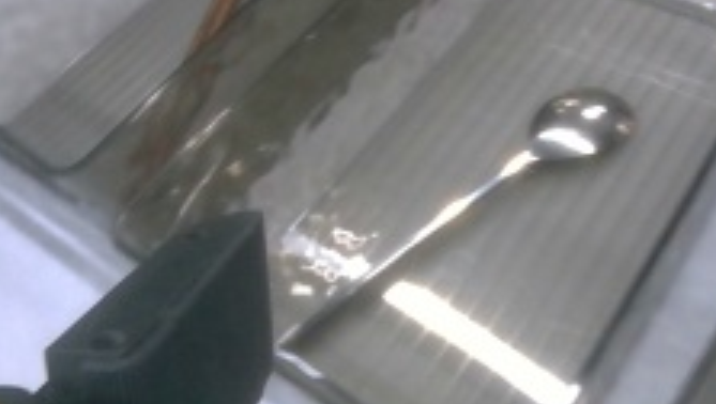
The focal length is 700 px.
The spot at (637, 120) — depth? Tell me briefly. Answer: Roughly 297 mm from the viewpoint.
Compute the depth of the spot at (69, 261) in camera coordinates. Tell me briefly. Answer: Close to 338 mm.
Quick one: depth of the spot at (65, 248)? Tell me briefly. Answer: Depth: 342 mm.
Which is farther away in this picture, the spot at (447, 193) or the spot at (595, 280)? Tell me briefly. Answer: The spot at (447, 193).
